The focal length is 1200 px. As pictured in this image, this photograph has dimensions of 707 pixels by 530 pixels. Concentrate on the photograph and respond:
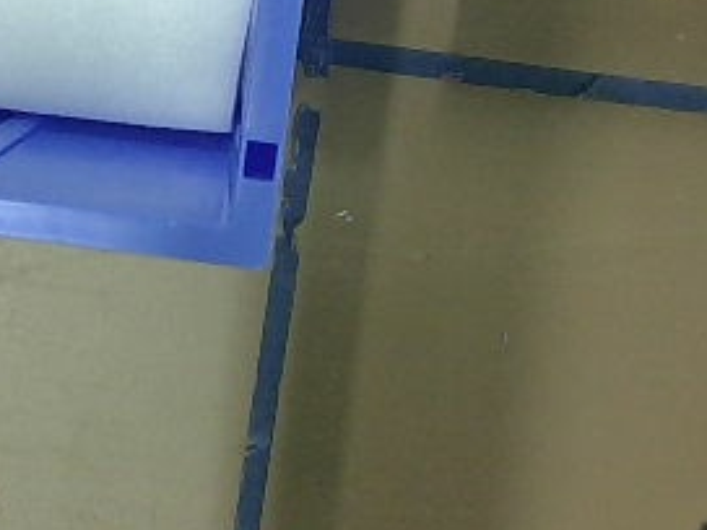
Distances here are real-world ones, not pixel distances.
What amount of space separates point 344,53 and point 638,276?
0.139 meters

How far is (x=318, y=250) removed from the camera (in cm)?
45.6

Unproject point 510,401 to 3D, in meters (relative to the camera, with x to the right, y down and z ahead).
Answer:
(0.059, 0.051, 0.475)

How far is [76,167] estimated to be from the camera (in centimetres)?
35.6

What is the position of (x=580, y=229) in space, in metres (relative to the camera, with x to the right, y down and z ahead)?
(0.084, -0.014, 0.461)

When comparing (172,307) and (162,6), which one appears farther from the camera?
(172,307)

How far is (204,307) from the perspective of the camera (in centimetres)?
45.9

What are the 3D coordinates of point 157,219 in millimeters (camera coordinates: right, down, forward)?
(-51, -12, 309)

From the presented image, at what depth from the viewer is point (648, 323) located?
1.546 feet

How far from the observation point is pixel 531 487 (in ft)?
1.588

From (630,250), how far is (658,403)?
61 millimetres

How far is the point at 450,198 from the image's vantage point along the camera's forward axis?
0.455 meters

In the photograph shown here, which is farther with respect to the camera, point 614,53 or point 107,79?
point 614,53

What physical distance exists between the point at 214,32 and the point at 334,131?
0.067 m

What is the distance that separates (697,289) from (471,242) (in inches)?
3.39

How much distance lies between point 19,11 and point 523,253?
205mm

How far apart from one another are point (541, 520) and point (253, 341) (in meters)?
0.132

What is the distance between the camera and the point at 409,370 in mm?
470

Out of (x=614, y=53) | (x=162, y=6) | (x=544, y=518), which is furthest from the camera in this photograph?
(x=544, y=518)

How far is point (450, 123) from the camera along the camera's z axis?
0.448 m

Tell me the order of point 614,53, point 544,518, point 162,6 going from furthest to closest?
1. point 544,518
2. point 614,53
3. point 162,6

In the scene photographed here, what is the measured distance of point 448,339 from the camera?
0.468 m

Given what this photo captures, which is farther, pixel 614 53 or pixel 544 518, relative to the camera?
pixel 544 518
